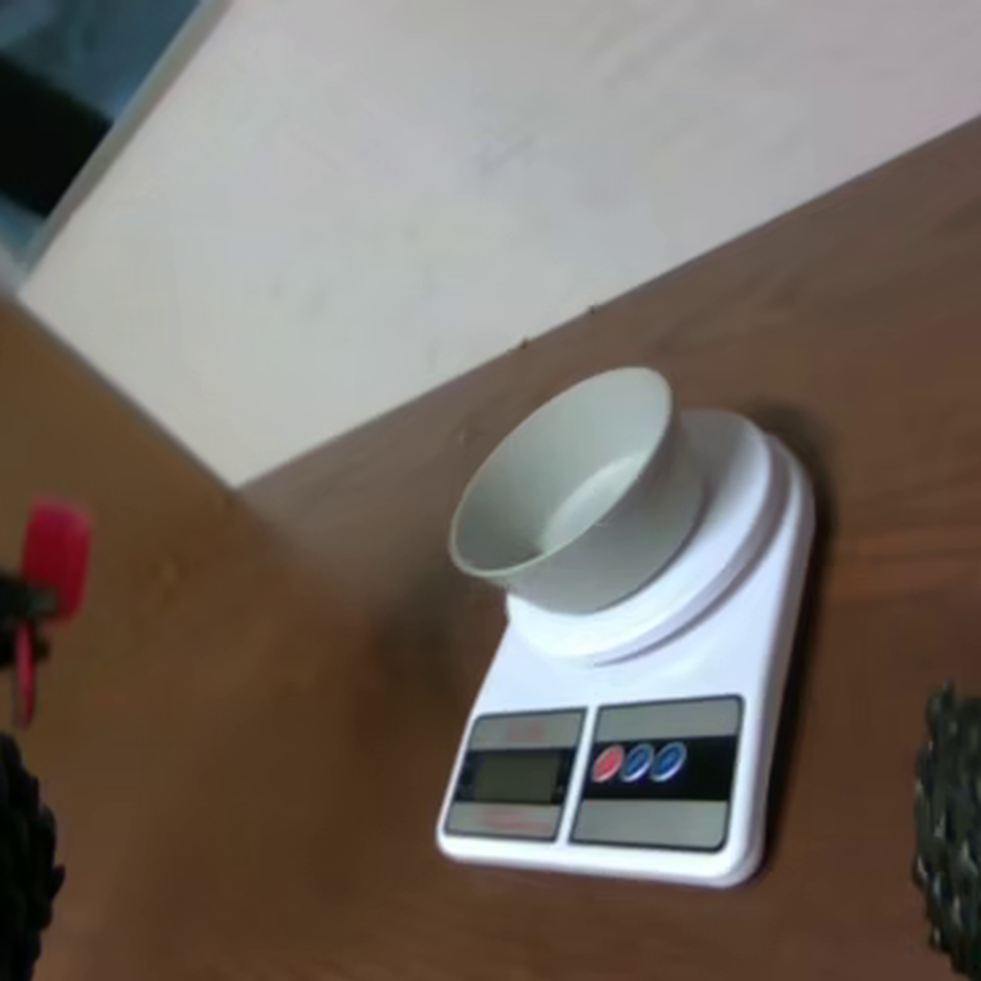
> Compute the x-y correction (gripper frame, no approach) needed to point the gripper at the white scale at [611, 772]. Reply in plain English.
Move 5.7 centimeters to the right and 16.0 centimeters down.
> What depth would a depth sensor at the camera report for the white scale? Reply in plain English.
The camera is 32.5 centimeters from the white scale.
